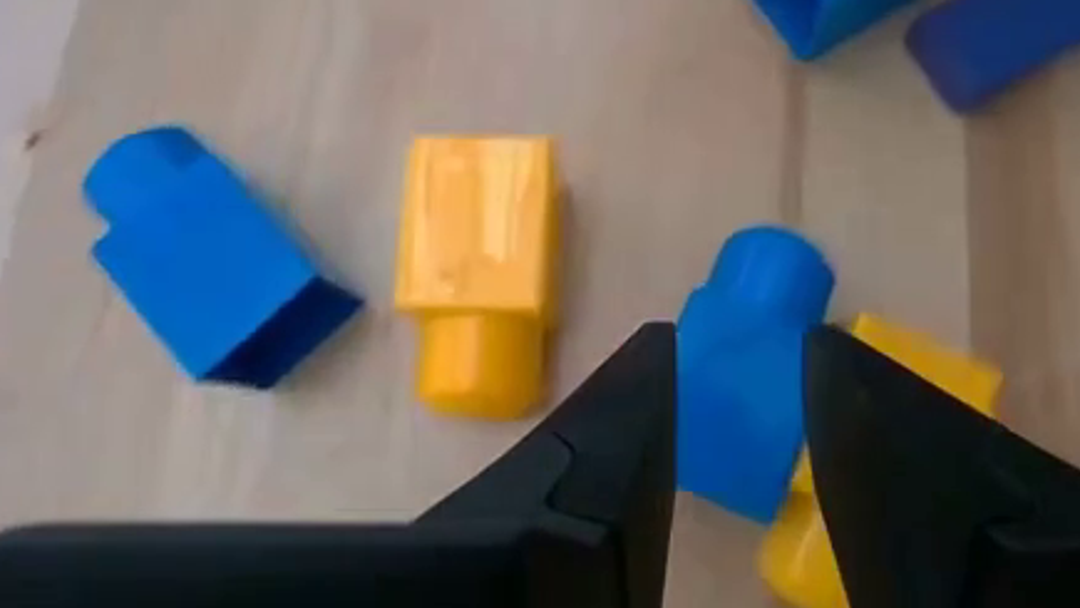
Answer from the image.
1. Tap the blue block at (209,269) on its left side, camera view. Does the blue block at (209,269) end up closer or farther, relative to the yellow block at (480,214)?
Closer
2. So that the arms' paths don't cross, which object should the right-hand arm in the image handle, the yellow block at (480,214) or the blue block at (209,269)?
The yellow block
